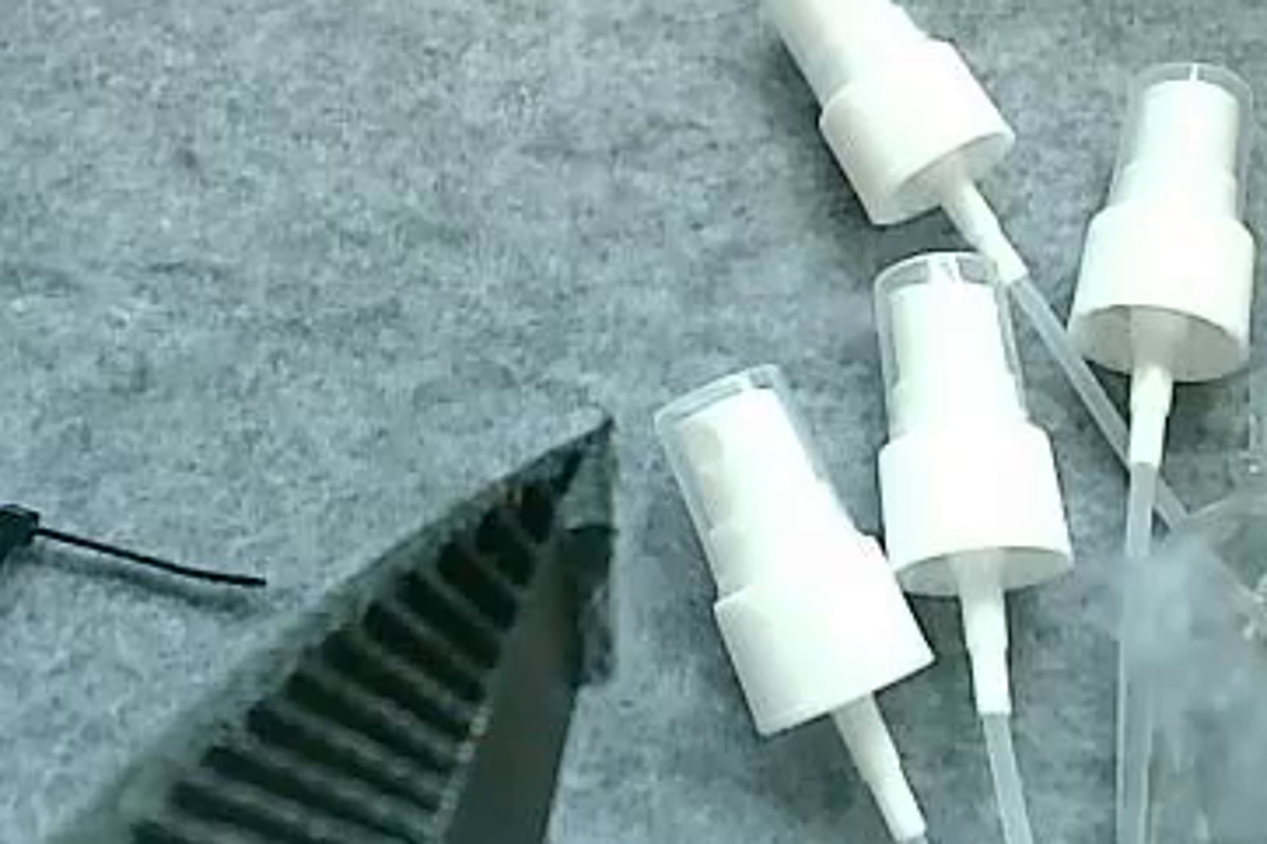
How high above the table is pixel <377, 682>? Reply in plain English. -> Its height is 9.9 cm.
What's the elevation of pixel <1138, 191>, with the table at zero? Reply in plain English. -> Its height is 1.5 cm.
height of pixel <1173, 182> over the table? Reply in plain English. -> It's 1.8 cm up.
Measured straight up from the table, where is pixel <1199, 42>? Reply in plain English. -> Its height is 0.0 cm.
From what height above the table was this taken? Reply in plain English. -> It's 20.5 cm up.
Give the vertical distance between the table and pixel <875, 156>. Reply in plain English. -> It's 1.6 cm up.
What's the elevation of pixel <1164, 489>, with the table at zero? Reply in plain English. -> It's 0.0 cm up.
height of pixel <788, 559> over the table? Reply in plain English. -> Its height is 2.0 cm.
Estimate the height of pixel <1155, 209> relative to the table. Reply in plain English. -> Its height is 1.8 cm.
